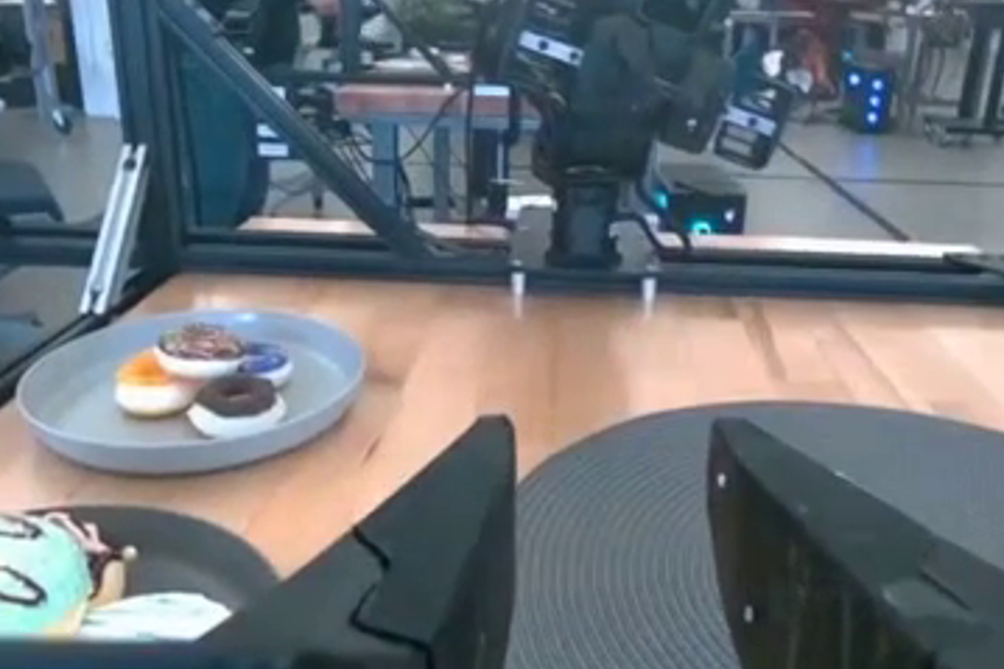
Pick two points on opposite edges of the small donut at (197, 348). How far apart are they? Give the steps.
Real span ≈ 4.5 cm
Edges: (158, 351), (241, 351)
Span in the image = 241 - 158 = 83 px
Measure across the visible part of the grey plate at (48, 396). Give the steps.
Real span ≈ 18.6 cm
Edges: (21, 406), (361, 378)
Span in the image = √((361 - 21)² + (406 - 378)²) = 341 px
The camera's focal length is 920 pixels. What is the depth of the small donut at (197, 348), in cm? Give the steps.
Distance = focal length × real span / span in the image = 920 × 4.5 / 83 = 49.9 cm
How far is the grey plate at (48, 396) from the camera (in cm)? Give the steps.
Distance = focal length × real span / span in the image = 920 × 18.6 / 341 = 50.2 cm
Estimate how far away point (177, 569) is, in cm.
37.6
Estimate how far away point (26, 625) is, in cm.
27.0
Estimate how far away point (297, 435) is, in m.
0.481
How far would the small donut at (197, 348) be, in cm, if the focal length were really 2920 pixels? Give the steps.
Distance = focal length × real span / span in the image = 2920 × 4.5 / 83 = 158.3 cm
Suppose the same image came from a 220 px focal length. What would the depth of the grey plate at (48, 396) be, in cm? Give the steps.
Distance = focal length × real span / span in the image = 220 × 18.6 / 341 = 12.0 cm
